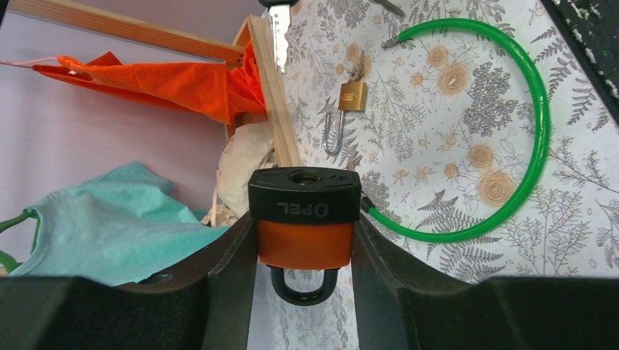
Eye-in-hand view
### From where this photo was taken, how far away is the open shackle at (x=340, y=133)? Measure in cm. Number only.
56.2

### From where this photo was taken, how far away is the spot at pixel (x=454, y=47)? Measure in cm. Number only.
39.4

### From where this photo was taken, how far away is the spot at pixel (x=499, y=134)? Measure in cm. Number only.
34.9

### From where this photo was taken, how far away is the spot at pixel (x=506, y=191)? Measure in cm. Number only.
34.1

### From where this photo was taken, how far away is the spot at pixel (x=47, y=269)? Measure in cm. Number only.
39.4

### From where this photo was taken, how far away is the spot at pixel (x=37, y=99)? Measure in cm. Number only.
67.2

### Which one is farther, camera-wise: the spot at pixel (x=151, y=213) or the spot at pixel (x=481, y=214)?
spot at pixel (x=151, y=213)

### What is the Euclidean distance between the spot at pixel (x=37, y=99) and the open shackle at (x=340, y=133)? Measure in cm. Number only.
66.0

